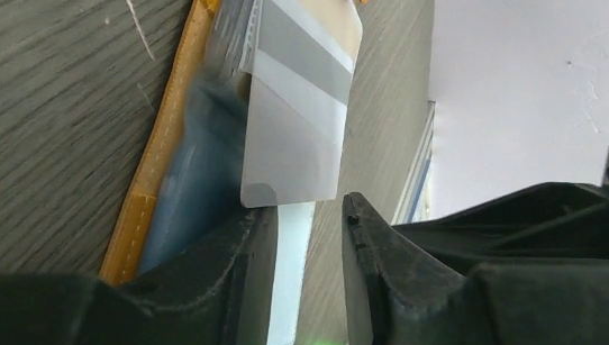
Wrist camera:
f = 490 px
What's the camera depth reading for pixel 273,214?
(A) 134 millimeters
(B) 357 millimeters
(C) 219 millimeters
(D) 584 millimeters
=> A
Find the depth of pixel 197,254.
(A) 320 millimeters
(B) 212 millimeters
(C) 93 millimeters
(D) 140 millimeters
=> C
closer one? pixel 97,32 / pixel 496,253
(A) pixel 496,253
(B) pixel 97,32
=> B
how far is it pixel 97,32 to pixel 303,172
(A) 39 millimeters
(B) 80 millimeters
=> B
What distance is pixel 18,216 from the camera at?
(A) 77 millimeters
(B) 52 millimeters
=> A
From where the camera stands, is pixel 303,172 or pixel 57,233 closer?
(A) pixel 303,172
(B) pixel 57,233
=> B
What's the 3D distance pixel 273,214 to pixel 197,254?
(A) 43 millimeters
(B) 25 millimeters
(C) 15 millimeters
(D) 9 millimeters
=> A
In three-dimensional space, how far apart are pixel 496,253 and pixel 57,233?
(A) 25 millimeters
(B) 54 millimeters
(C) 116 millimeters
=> C
